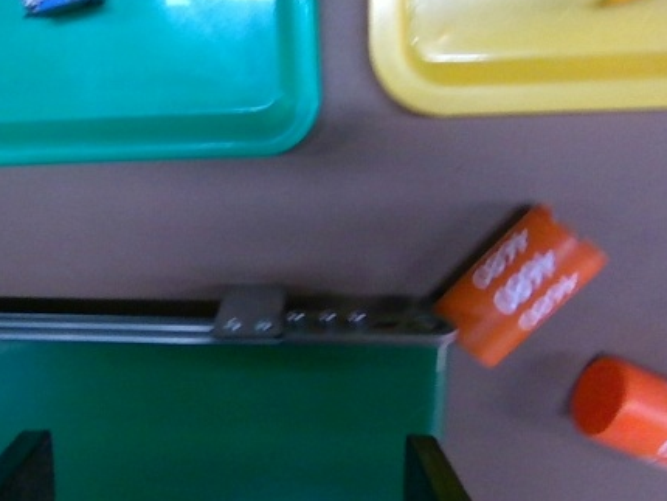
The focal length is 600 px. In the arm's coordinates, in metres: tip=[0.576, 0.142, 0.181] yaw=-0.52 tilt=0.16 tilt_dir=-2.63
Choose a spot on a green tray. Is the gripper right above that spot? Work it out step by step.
Green tray: at (196, 59)
Going straight down, the gripper lands at: (278, 254)
Error right in the image ≈ -0.041 m
Error up in the image ≈ 0.108 m
Image right, in the arm's axes = (cos(yaw), sin(yaw)) = (cos(-0.52), sin(-0.52)) = (0.868, -0.497)
Image up, in the arm's axes = (-sin(yaw), cos(yaw)) = (0.497, 0.868)
Move = error right · image right + error up · image up = -0.041 · (0.868, -0.497) + 0.108 · (0.497, 0.868) = (0.018, 0.114) m
Target = tip + move = (0.576, 0.142) + (0.018, 0.114) = (0.594, 0.256) m
Distance to move = √(0.018² + 0.114²) = 0.115 m
Lined up (within 0.02 m)? 0.115 ≥ 0.02, so no
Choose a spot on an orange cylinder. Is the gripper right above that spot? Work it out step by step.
Orange cylinder: at (630, 408)
Going straight down, the gripper lands at: (278, 254)
Error right in the image ≈ 0.186 m
Error up in the image ≈ -0.072 m
Image right, in the arm's axes = (cos(yaw), sin(yaw)) = (cos(-0.52), sin(-0.52)) = (0.868, -0.497)
Image up, in the arm's axes = (-sin(yaw), cos(yaw)) = (0.497, 0.868)
Move = error right · image right + error up · image up = 0.186 · (0.868, -0.497) + (-0.072) · (0.497, 0.868) = (0.126, -0.155) m
Target = tip + move = (0.576, 0.142) + (0.126, -0.155) = (0.702, -0.013) m
Distance to move = √(0.126² + (-0.155)²) = 0.200 m
Lined up (within 0.02 m)? 0.200 ≥ 0.02, so no
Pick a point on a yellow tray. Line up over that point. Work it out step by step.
Yellow tray: at (489, 19)
Going straight down, the gripper lands at: (278, 254)
Error right in the image ≈ 0.108 m
Error up in the image ≈ 0.125 m
Image right, in the arm's axes = (cos(yaw), sin(yaw)) = (cos(-0.52), sin(-0.52)) = (0.868, -0.497)
Image up, in the arm's axes = (-sin(yaw), cos(yaw)) = (0.497, 0.868)
Move = error right · image right + error up · image up = 0.108 · (0.868, -0.497) + 0.125 · (0.497, 0.868) = (0.156, 0.055) m
Target = tip + move = (0.576, 0.142) + (0.156, 0.055) = (0.732, 0.197) m
Distance to move = √(0.156² + 0.055²) = 0.165 m
Already lined up (within 0.02 m)? 0.165 ≥ 0.02, so no
